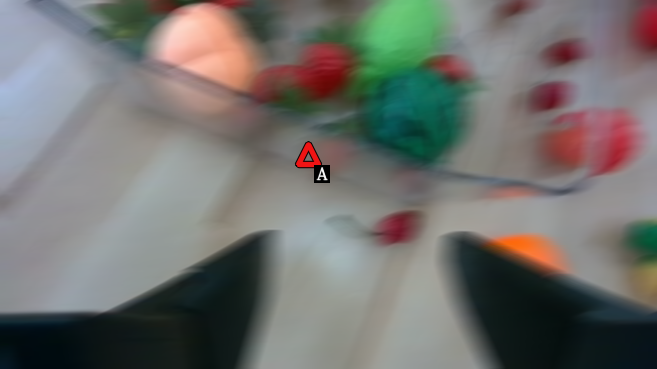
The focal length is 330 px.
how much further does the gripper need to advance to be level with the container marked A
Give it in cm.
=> 11.7 centimetres
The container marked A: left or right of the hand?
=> Left
